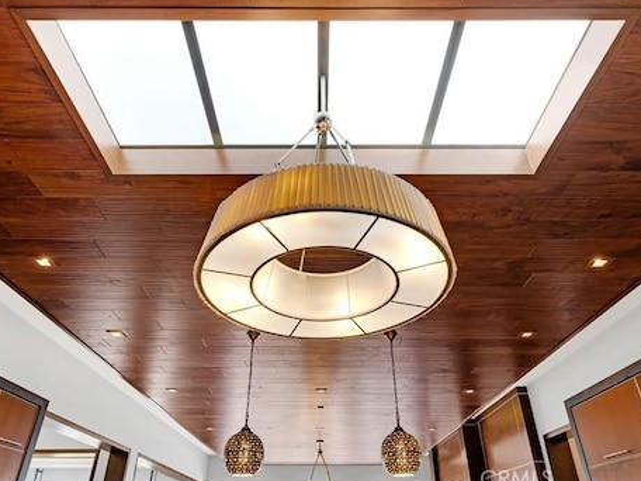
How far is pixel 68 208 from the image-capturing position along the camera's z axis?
2193 millimetres

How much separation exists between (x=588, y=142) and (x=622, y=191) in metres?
0.41

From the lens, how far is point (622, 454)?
3158 millimetres

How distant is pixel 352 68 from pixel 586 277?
1842 millimetres

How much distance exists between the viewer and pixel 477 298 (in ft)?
9.66

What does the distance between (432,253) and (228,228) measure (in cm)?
58

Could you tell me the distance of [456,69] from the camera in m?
1.84

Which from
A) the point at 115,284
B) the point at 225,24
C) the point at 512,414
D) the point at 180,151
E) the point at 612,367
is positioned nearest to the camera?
the point at 225,24

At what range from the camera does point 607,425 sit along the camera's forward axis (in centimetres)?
333

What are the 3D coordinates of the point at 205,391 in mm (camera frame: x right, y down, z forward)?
(-1103, 1455, 4693)

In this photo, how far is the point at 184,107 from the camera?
6.55ft

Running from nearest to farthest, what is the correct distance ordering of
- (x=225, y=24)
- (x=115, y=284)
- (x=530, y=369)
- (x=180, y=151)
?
1. (x=225, y=24)
2. (x=180, y=151)
3. (x=115, y=284)
4. (x=530, y=369)

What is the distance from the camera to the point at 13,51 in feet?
4.97

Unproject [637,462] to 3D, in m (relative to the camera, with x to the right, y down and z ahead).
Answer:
(1.97, 1.38, 3.01)

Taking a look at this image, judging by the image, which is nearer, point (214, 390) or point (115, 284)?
point (115, 284)

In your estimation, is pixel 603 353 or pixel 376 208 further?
pixel 603 353

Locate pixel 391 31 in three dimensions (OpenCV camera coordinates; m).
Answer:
(0.26, -0.77, 1.78)

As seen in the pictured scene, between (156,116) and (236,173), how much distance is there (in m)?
0.41

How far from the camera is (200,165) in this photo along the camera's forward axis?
201 cm

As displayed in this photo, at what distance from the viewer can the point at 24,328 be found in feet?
11.6

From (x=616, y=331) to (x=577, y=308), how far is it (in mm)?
684

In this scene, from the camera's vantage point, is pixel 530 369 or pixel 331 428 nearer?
pixel 530 369

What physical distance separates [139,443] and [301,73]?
526 cm
